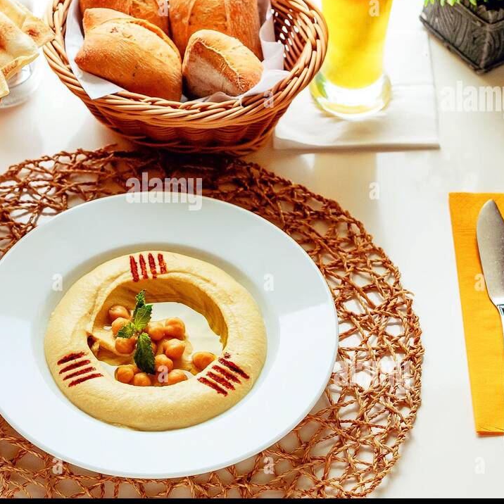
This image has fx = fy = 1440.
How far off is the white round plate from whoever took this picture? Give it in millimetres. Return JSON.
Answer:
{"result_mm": 1045}
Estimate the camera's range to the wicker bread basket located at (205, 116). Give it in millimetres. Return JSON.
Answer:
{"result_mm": 1022}
